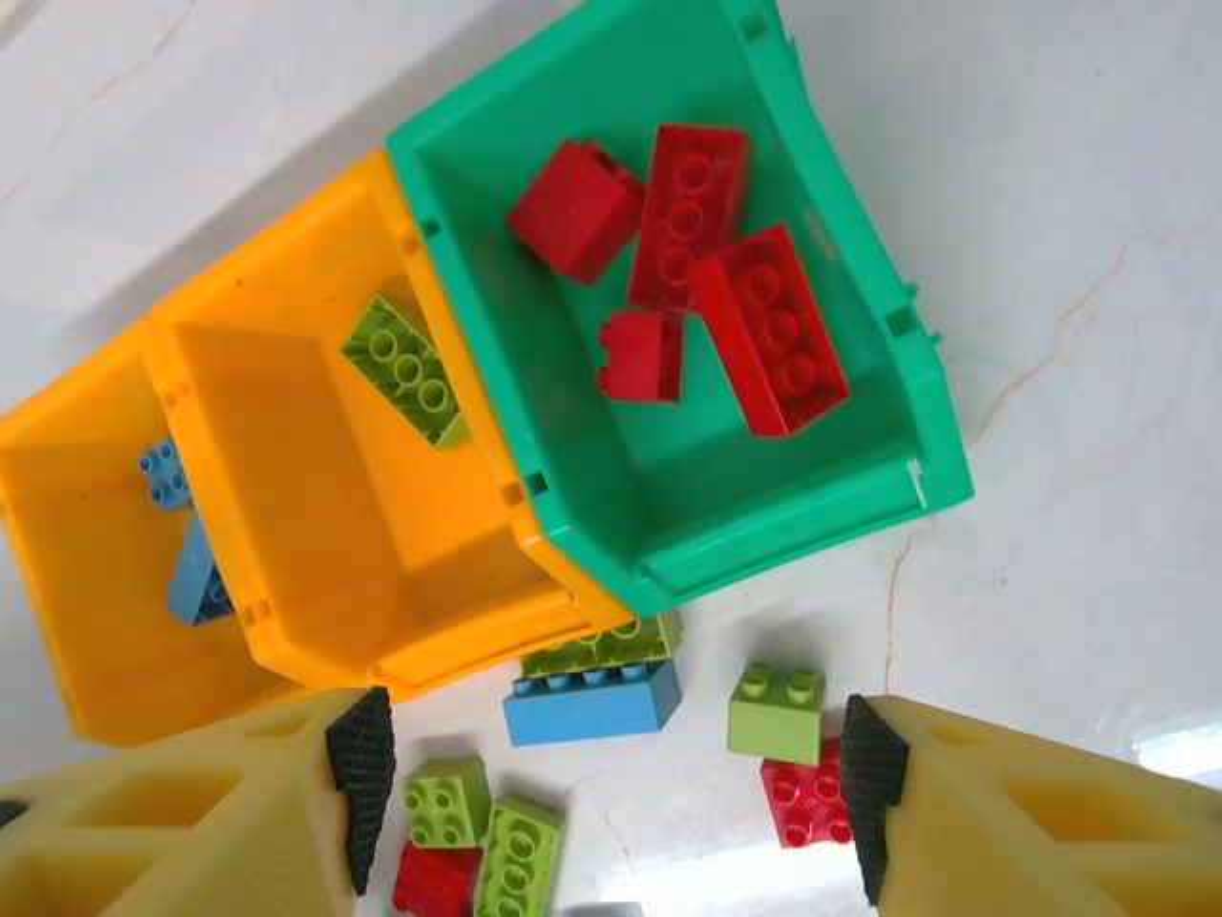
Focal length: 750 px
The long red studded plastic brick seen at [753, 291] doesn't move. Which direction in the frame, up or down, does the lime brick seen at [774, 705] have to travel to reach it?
up
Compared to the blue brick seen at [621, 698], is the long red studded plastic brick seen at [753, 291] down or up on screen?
up
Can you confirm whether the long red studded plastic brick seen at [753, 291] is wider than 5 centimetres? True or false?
false
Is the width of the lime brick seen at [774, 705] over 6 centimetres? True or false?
false
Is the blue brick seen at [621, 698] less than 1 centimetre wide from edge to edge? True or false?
false
